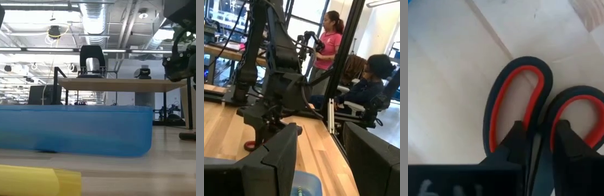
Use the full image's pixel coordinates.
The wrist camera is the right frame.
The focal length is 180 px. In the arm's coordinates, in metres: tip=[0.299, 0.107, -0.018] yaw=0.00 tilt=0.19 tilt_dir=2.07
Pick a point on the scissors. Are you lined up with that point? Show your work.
Scissors: at (518, 93)
Going straight down, the gripper lands at: (531, 129)
Gap right in the picture ≈ -0.007 m
Gap up in the picture ≈ 0.024 m
Picture right, in the arm's axes = (cos(yaw), sin(yaw)) = (cos(0.00), sin(0.00)) = (1.000, 0.000)
Picture up, in the arm's axes = (-sin(yaw), cos(yaw)) = (0.000, 1.000)
Move = gap right × picture right + gap up × picture up = -0.007 × (1.000, 0.000) + 0.024 × (0.000, 1.000) = (-0.007, 0.024) m
New position = tip + move = (0.299, 0.107) + (-0.007, 0.024) = (0.292, 0.131) m
Length of the move = √((-0.007)² + 0.024²) = 0.025 m
Lined up (within 0.02 m)? 0.025 ≥ 0.02, so no
